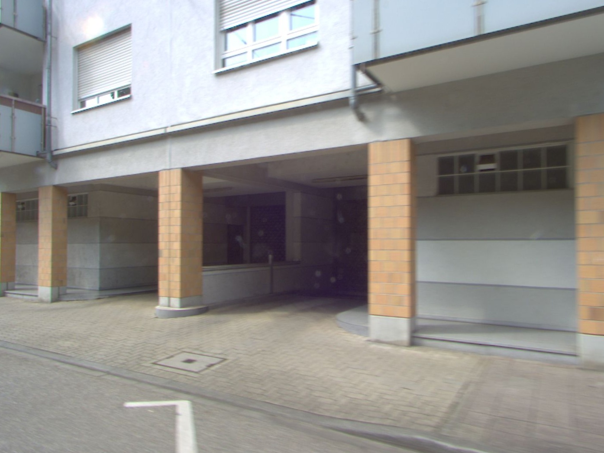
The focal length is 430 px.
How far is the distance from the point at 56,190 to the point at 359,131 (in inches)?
324

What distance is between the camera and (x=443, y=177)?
7.03 metres

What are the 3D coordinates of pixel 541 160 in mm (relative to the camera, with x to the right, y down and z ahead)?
(3552, -933, 6309)

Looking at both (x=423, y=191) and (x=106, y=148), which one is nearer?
(x=423, y=191)

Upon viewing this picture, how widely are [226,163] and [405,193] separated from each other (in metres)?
3.46

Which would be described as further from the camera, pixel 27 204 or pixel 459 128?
pixel 27 204

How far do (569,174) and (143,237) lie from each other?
11076 mm

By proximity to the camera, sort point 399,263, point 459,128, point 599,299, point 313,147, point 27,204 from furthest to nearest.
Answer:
1. point 27,204
2. point 313,147
3. point 399,263
4. point 459,128
5. point 599,299

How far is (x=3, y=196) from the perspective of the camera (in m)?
12.0

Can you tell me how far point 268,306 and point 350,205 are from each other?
267 inches

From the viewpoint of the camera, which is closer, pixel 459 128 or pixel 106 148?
pixel 459 128

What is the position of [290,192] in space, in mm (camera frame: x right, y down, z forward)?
(-339, -952, 12333)

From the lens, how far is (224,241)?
16.0 meters

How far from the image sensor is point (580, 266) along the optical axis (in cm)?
595

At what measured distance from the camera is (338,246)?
1420cm

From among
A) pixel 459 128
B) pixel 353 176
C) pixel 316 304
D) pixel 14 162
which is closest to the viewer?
pixel 459 128

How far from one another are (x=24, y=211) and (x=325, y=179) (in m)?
10.3

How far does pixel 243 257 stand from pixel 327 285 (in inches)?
195

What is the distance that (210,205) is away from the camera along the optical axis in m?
15.4

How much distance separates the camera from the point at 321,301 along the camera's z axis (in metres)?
10.0

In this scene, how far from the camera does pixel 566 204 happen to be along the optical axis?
6074mm

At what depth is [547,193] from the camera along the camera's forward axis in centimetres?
620

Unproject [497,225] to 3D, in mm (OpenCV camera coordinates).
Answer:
(3005, -10, 6526)
